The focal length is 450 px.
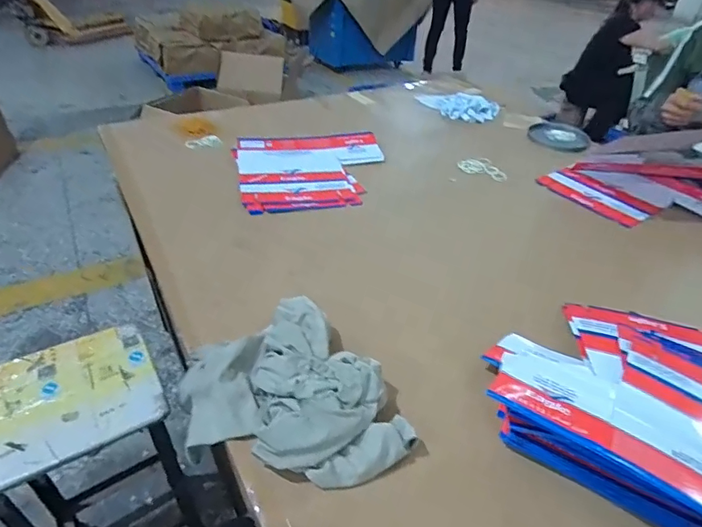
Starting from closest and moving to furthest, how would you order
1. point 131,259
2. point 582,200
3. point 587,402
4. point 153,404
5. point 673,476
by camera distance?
point 673,476
point 587,402
point 153,404
point 582,200
point 131,259

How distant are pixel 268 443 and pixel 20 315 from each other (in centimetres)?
155.3

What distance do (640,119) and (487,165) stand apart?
50.1 cm

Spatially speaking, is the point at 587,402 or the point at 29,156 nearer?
the point at 587,402

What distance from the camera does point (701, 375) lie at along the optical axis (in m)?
0.585

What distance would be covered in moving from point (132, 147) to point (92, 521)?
0.849 meters

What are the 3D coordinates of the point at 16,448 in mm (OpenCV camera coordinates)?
(-475, 263, 641)

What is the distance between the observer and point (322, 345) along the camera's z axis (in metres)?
0.570

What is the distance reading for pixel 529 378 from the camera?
0.525 m

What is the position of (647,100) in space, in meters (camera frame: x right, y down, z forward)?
(0.806, -0.443, 1.227)

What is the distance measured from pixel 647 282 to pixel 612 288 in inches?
2.84

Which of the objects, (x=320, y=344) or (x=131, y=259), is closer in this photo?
(x=320, y=344)

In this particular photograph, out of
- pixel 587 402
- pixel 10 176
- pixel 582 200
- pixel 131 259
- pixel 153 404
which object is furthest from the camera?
pixel 10 176

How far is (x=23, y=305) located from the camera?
1.637 m

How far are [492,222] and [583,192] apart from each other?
29.0 centimetres

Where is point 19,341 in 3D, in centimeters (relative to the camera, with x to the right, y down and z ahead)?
(-111.2, 26.2, 151.5)

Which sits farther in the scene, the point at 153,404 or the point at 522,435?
the point at 153,404

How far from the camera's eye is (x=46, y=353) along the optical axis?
78.9cm

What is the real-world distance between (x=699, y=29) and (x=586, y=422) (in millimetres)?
1153

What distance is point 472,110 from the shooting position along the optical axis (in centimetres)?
137.8

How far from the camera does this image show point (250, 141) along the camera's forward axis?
110.3cm

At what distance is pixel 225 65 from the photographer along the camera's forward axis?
244.2 centimetres

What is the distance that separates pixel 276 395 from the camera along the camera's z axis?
521mm
